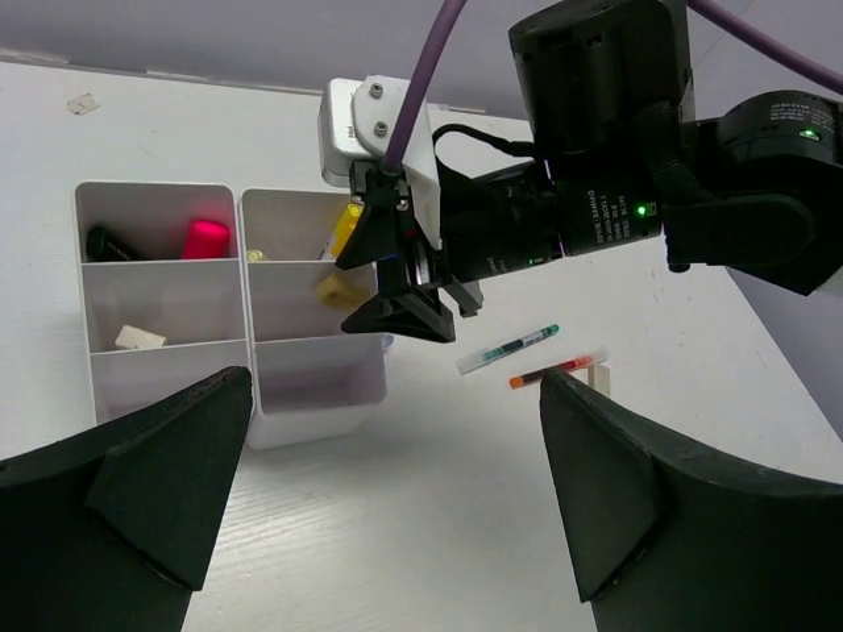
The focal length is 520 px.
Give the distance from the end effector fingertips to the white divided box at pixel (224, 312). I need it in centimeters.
~28.7 cm.
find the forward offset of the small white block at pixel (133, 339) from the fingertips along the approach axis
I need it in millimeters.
~131 mm.
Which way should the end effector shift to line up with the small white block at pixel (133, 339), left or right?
Left.
